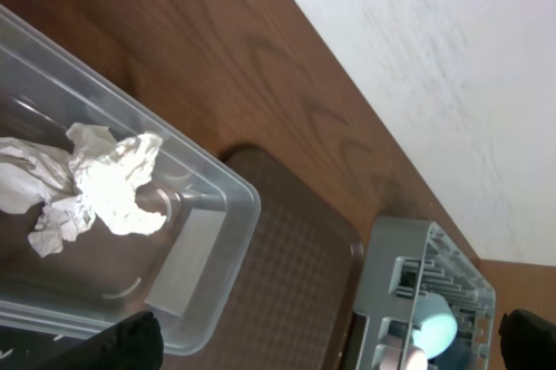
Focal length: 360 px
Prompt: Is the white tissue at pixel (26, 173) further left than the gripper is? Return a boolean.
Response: true

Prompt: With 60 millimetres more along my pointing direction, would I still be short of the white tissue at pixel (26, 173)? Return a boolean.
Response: true

